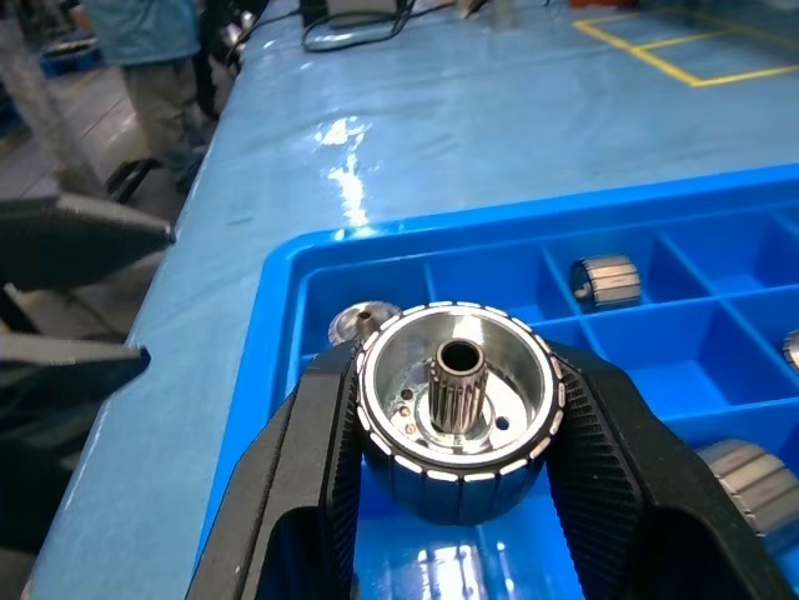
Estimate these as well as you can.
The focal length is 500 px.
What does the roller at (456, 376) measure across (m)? That'd be about 0.032 m.
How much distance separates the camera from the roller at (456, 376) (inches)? It's 3.0 in away.
